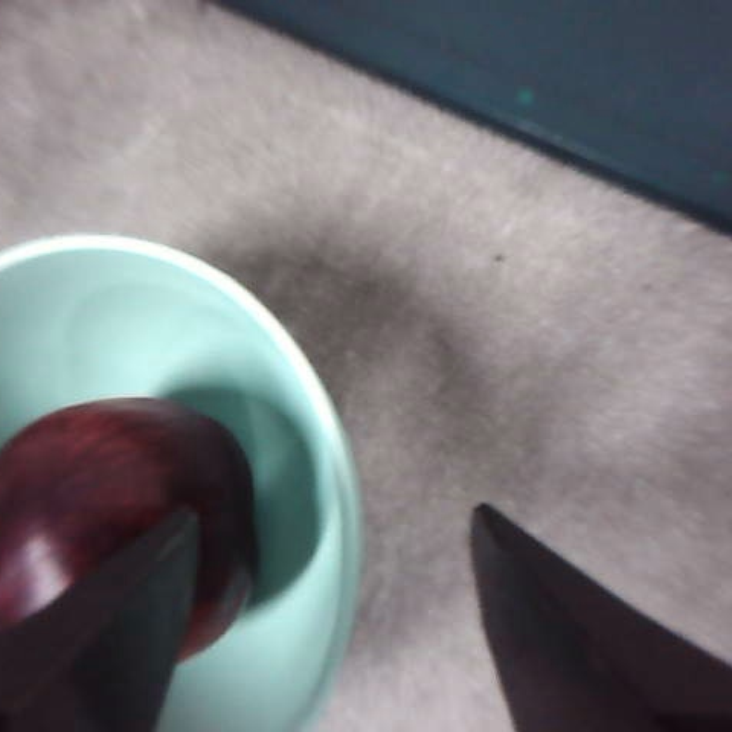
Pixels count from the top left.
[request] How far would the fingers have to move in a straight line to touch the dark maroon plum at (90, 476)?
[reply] 5 centimetres
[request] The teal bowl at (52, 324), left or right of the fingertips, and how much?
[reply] Left: 7 centimetres
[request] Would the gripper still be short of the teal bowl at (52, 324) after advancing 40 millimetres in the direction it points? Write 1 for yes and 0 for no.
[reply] 1
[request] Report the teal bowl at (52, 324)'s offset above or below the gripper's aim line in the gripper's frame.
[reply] Up: 2 centimetres
